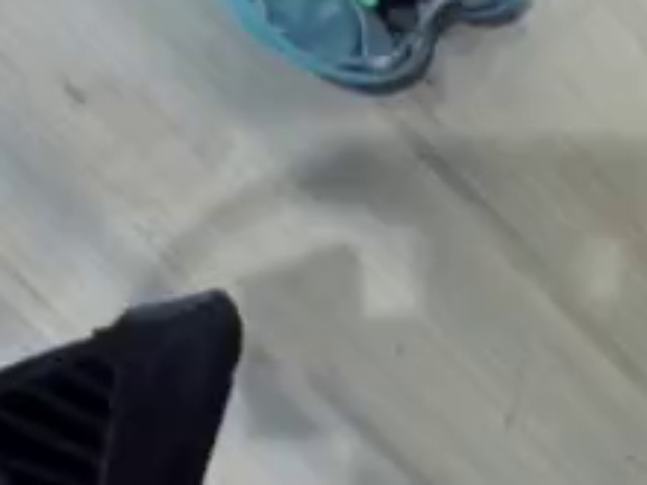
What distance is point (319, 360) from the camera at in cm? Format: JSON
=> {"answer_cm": 41.3}
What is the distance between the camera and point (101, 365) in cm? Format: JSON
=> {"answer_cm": 18.4}
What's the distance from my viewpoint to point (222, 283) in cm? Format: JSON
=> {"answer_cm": 41.0}
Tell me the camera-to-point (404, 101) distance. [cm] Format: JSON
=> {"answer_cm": 40.0}
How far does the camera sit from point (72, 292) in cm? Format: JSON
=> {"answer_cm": 41.2}
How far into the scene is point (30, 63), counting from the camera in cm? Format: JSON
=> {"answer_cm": 40.2}
